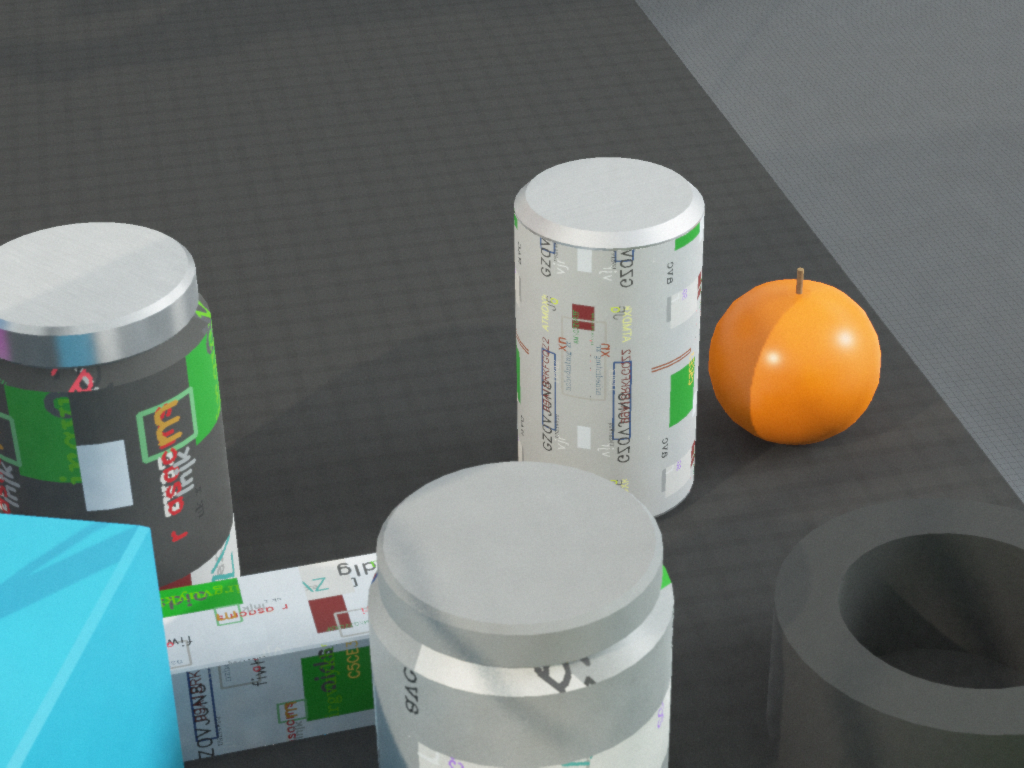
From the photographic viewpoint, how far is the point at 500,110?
1031 millimetres

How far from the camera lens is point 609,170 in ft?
2.25

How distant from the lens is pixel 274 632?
605mm

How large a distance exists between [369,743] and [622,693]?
120mm

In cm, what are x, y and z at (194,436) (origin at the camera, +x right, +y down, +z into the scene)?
(-10.1, 1.7, 61.9)

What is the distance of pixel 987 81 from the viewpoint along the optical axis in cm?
329.3

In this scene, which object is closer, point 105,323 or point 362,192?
point 105,323

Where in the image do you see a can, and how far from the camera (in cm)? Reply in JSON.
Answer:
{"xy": [610, 323], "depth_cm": 66.1}

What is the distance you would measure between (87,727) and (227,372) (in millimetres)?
351

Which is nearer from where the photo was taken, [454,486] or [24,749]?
[24,749]

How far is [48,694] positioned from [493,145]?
23.13 inches

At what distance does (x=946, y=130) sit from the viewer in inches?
123.19

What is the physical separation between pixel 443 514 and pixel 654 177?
184mm

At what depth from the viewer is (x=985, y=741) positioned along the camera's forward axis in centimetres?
54.6

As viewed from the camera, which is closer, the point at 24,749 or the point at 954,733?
the point at 24,749

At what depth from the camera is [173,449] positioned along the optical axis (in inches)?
24.14

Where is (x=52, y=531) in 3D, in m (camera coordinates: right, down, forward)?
(-0.119, 0.038, 0.501)

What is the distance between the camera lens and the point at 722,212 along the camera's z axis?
925 mm
